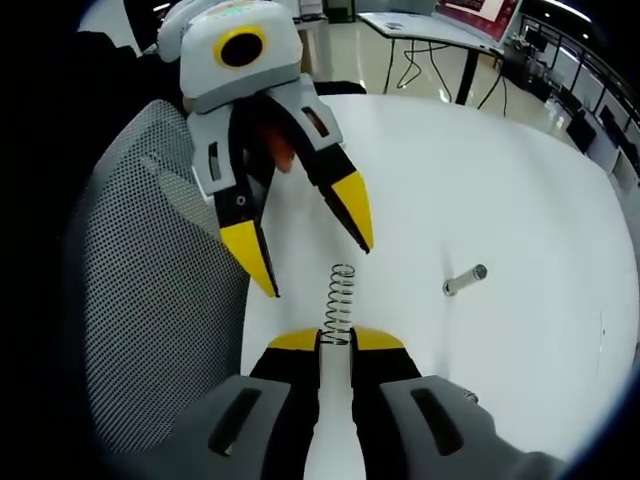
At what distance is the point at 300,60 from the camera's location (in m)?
0.095

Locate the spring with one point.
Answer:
(340, 292)

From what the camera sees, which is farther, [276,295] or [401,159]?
[401,159]

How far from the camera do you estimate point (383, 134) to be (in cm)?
27.3

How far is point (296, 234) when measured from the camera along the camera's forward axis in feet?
0.712

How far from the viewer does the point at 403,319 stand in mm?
169

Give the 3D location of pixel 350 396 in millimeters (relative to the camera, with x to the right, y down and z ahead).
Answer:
(19, 136, 144)

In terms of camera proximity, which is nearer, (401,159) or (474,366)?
(474,366)

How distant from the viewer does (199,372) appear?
5.91 inches

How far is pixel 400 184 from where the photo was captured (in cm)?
23.1

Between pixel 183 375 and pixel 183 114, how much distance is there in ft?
0.825

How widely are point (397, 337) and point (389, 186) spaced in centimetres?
16.1

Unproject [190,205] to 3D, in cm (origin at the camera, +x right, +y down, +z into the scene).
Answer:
(-13.1, -3.1, 17.1)

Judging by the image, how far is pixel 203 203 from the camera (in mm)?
185

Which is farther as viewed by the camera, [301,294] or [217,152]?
[301,294]

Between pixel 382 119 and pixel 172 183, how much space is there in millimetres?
300

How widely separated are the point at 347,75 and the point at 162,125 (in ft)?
7.457

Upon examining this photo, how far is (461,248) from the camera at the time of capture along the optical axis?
19.0 cm
